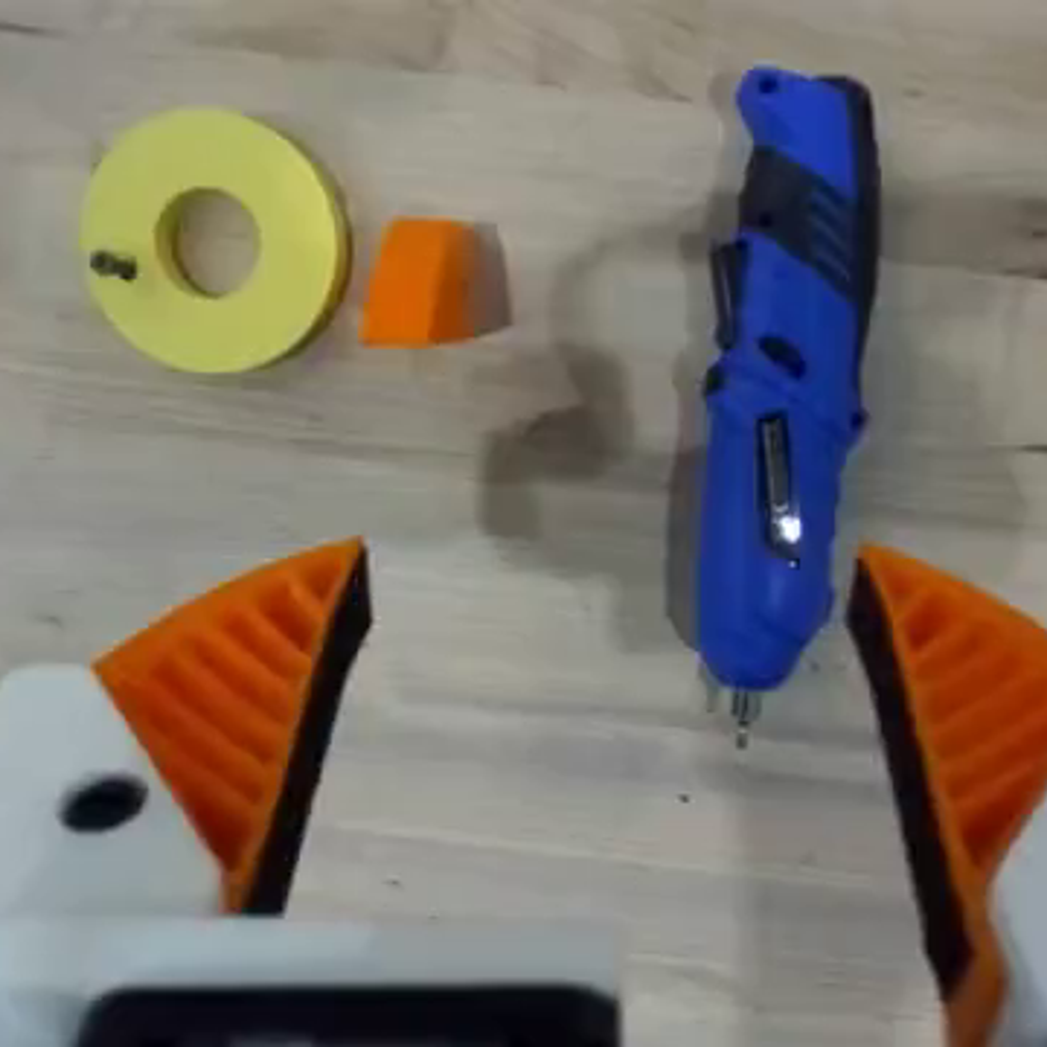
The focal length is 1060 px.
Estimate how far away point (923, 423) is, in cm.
38.8
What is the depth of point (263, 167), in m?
0.360
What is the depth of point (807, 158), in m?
0.338
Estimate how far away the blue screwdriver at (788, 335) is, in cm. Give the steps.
Real size ≈ 22.2 cm
Edges: (757, 718), (809, 77)
Size in the image = √((809 − 757)² + (718 − 77)²) = 643 px
Depth = focal length × real size ÷ size in the image = 1060 × 22.2 ÷ 643 = 36.6 cm
